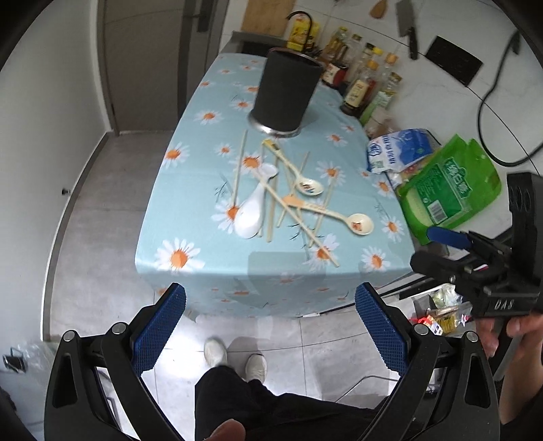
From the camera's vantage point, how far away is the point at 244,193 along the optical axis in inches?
12.04

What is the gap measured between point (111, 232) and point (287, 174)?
1240mm

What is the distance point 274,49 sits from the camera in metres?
0.287

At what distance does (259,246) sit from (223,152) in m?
0.178

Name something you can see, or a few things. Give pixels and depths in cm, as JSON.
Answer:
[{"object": "black holder", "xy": [287, 93], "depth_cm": 31.6}]

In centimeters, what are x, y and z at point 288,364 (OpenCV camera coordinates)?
(8.6, 74.4, 95.4)

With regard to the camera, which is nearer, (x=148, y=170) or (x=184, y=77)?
(x=184, y=77)

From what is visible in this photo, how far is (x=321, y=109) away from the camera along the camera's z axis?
1.708 feet

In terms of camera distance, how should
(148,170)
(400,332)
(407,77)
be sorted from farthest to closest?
(148,170), (407,77), (400,332)

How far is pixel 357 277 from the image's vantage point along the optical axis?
0.314 metres

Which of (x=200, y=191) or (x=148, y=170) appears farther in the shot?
(x=148, y=170)

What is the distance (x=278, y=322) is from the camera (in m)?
1.061

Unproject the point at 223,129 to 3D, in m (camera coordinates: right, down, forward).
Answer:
(-0.095, -0.189, 0.368)

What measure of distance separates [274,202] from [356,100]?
0.462 meters

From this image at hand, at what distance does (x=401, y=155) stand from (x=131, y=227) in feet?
4.478

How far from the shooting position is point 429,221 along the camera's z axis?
336 millimetres

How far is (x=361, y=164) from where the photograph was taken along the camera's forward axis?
43.0cm

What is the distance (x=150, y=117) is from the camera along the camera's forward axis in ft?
4.347
